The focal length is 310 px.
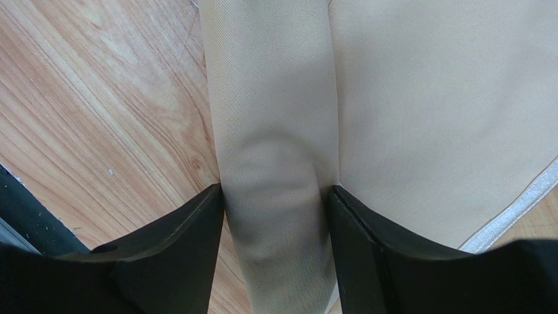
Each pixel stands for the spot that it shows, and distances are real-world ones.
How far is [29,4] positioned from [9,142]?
0.204 ft

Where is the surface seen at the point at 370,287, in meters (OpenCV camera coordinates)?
(0.024, 0.034, 0.080)

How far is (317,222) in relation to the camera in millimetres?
141

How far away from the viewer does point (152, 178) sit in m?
0.148

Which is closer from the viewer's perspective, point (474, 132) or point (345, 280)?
point (345, 280)

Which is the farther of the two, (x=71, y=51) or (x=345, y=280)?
(x=71, y=51)

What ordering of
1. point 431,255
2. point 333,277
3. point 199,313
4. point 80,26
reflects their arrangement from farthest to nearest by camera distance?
point 333,277 > point 80,26 > point 199,313 > point 431,255

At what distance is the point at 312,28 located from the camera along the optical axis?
125 millimetres

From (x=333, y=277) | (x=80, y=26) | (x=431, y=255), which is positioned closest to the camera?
(x=431, y=255)

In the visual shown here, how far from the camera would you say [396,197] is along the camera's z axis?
0.161 meters

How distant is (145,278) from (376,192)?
0.408ft

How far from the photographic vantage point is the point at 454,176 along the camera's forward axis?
0.160 m

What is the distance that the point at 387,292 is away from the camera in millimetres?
68

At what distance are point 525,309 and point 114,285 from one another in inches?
2.34

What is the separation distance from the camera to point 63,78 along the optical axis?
0.133m

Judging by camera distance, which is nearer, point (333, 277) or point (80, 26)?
point (80, 26)

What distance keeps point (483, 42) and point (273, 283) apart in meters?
0.149

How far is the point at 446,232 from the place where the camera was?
169 mm

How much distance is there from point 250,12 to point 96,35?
0.069 m

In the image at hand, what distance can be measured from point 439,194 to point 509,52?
7.6 centimetres

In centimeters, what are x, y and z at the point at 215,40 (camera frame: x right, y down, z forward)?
(-2.5, -4.6, 12.0)

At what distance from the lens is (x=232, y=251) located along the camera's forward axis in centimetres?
16.3

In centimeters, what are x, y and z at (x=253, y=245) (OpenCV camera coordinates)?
(-1.2, 4.0, 13.8)
